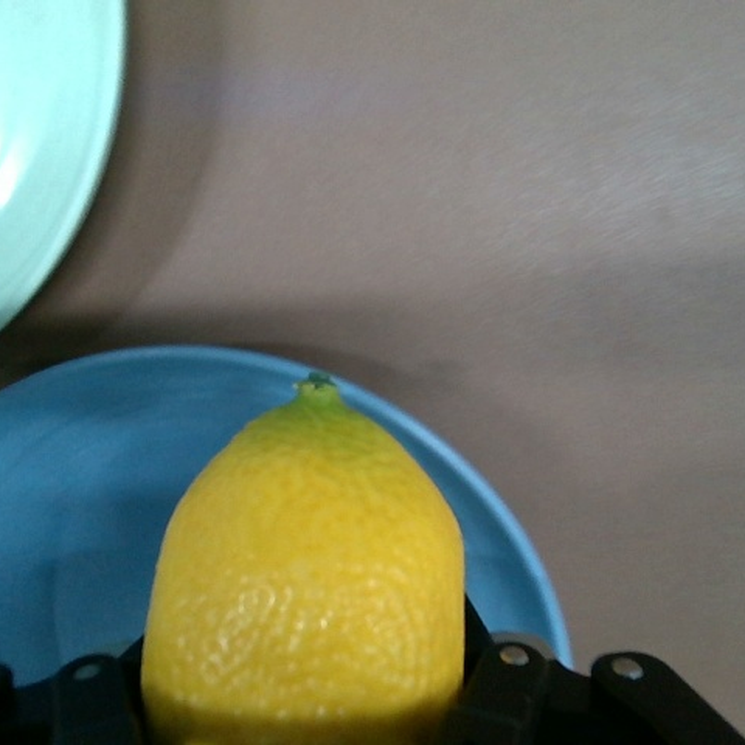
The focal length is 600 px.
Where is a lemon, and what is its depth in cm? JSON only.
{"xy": [308, 609], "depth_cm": 9.6}
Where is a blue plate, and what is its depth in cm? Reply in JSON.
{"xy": [14, 542], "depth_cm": 17.2}
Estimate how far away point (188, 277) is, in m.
0.166
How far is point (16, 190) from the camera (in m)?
0.155
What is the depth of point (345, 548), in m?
0.102
